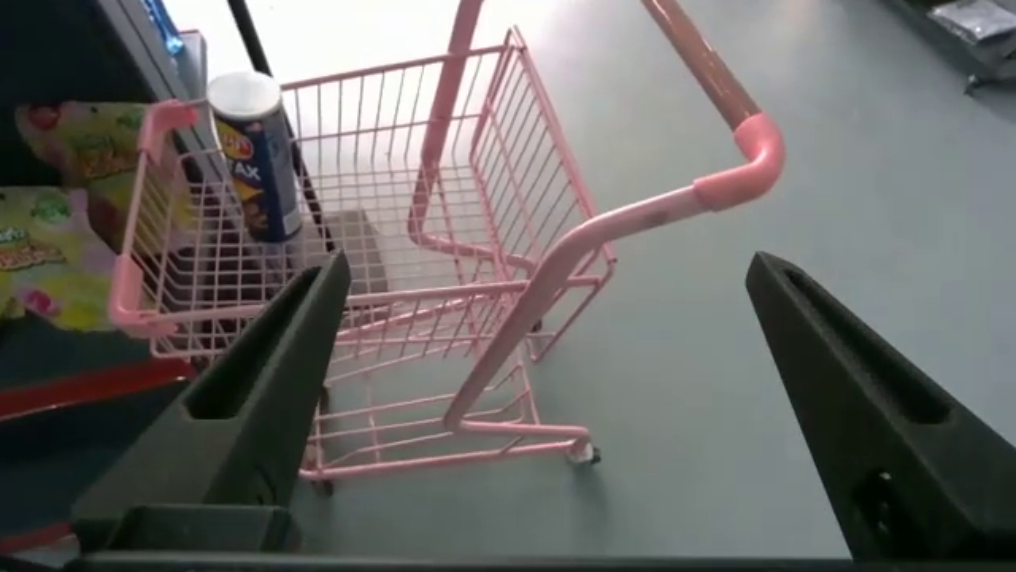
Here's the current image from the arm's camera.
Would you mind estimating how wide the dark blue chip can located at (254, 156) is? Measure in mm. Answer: Somewhere near 65 mm.
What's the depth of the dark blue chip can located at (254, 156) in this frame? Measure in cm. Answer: That's 54.2 cm.
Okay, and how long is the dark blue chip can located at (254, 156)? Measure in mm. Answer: That's around 204 mm.
